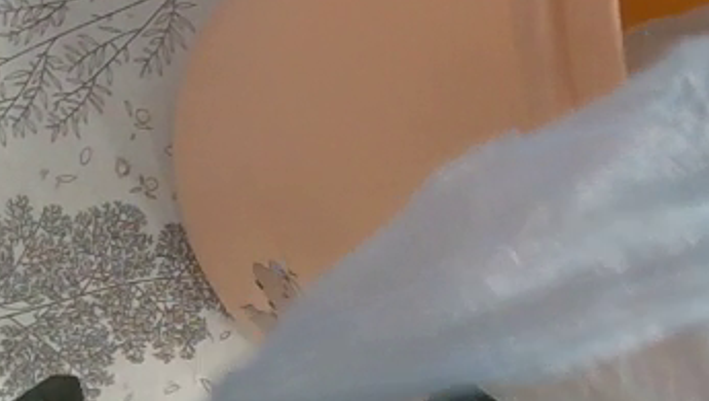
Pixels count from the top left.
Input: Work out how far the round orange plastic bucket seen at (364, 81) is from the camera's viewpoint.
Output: 22.7 cm
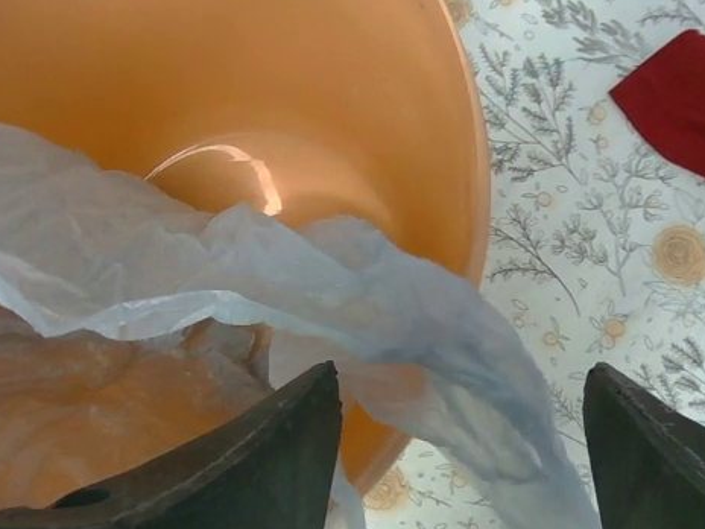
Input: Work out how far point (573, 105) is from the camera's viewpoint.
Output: 41.6 cm
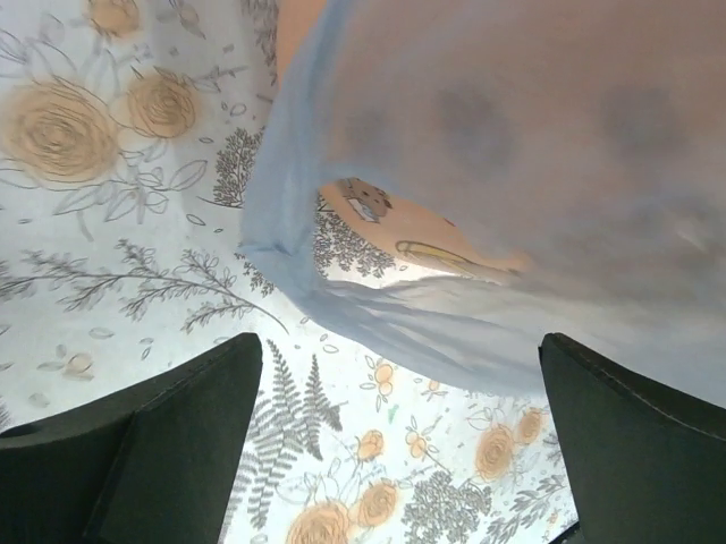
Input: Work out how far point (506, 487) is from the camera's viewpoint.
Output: 36.4 cm
